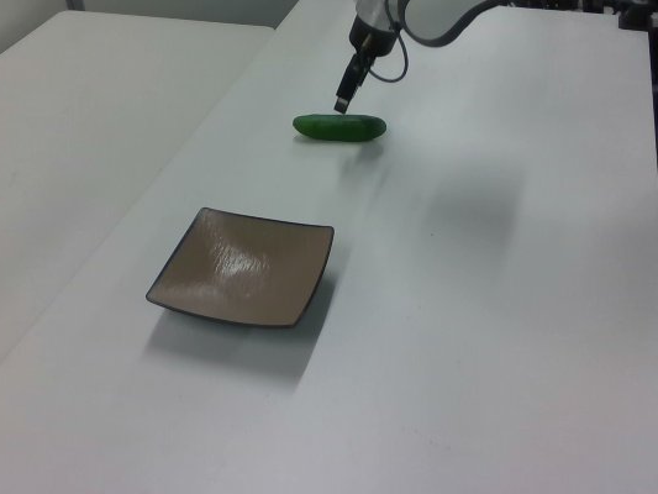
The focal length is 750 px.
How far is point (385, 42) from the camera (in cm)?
119.5
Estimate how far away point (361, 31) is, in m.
1.19
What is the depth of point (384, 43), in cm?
119.7
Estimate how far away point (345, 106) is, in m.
1.27
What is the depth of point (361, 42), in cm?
120.2
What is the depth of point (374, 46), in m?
1.20
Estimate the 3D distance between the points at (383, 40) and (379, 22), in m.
0.04
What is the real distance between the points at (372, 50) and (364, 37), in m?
0.02
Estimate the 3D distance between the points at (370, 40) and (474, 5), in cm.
22.7
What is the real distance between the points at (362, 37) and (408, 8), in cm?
17.2
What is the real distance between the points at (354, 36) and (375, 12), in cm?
6.7
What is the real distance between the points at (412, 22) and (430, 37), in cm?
3.1
